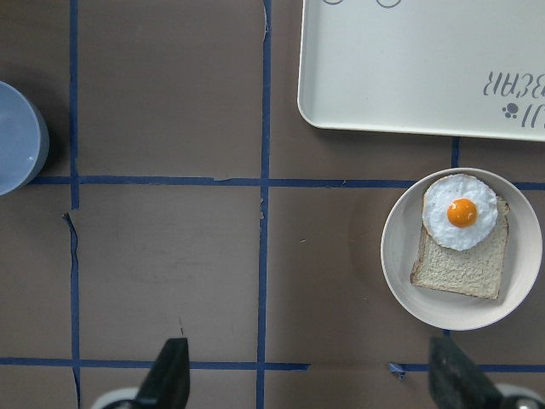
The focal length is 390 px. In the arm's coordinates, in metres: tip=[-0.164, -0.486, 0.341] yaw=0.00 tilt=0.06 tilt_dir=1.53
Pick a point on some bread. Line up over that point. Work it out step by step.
Bread: pixel (470, 272)
Where the gripper would land: (284, 237)
Offset right in the picture ≈ 0.232 m
Offset up in the picture ≈ -0.044 m
Picture right, in the arm's axes = (cos(yaw), sin(yaw)) = (cos(0.00), sin(0.00)) = (1.000, 0.000)
Picture up, in the arm's axes = (-sin(yaw), cos(yaw)) = (0.000, 1.000)
Move = offset right · picture right + offset up · picture up = 0.232 · (1.000, 0.000) + (-0.044) · (0.000, 1.000) = (0.232, -0.044) m
New position = tip + move = (-0.164, -0.486) + (0.232, -0.044) = (0.068, -0.530) m
Length of the move = √(0.232² + (-0.044)²) = 0.236 m
Lined up before moving (within 0.02 m)? 0.236 ≥ 0.02, so no
